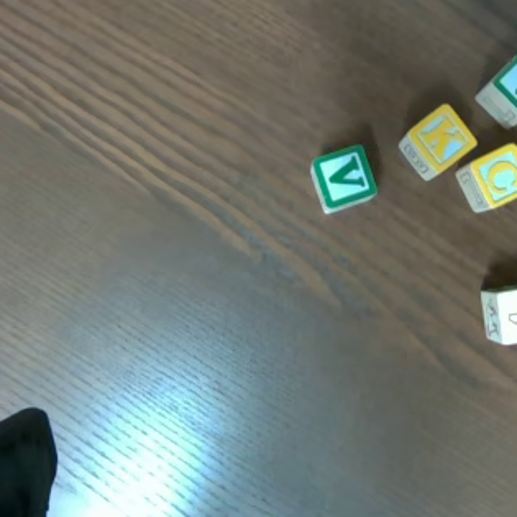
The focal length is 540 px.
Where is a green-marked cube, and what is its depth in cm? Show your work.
Location: (343, 179)
Edge pixels: (315, 188), (370, 170)
Size in the image = sqrt((370 - 315)^2 + (188 - 170)^2) = 58 px
Actual size: about 3.3 cm
Distance = focal length * actual size / size in the image = 540 * 3.3 / 58 = 30.7 cm
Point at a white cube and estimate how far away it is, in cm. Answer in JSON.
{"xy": [516, 304], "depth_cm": 30.3}
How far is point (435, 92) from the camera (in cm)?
33.6
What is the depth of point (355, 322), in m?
0.33
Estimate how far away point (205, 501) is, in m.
0.33
